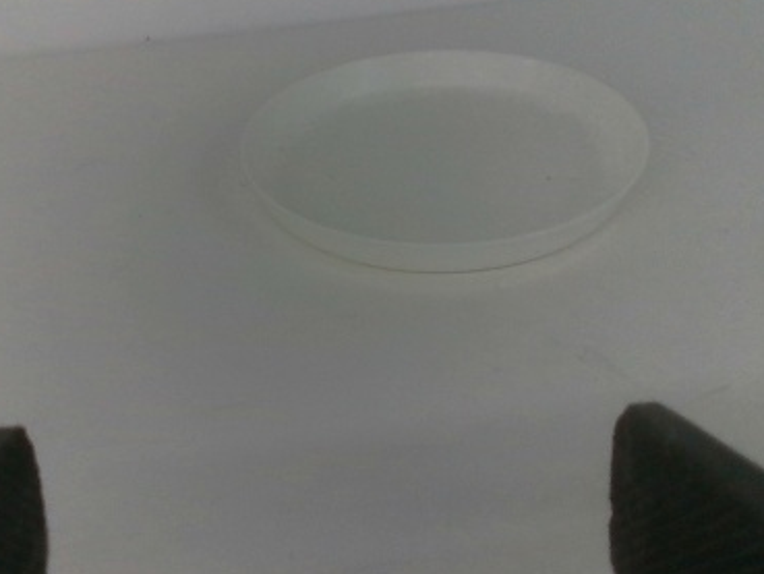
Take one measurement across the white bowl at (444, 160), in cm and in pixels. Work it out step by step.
Physical size ≈ 18.3 cm
Edges: (243, 161), (644, 161)
Size in the image = 644 - 243 = 401 px
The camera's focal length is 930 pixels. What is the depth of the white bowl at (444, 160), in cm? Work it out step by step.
Depth = focal length × physical size / size in the image = 930 × 18.3 / 401 = 42.4 cm
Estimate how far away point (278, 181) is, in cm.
44.4
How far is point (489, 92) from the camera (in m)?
0.502
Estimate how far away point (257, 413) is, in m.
0.325
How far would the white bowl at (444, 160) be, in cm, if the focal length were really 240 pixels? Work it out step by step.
Depth = focal length × physical size / size in the image = 240 × 18.3 / 401 = 11.0 cm
